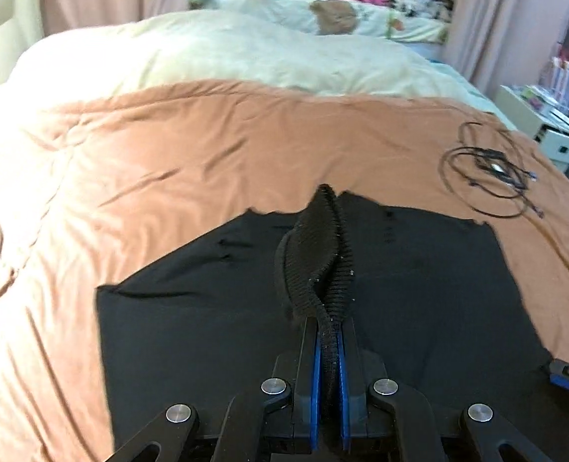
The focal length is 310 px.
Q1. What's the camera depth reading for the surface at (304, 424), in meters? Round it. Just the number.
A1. 0.06

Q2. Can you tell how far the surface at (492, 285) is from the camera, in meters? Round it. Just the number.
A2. 0.36

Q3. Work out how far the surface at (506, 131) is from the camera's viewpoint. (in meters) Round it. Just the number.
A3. 0.64

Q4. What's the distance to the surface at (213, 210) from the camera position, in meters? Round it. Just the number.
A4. 0.45

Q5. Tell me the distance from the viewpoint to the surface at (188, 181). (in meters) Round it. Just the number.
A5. 0.49

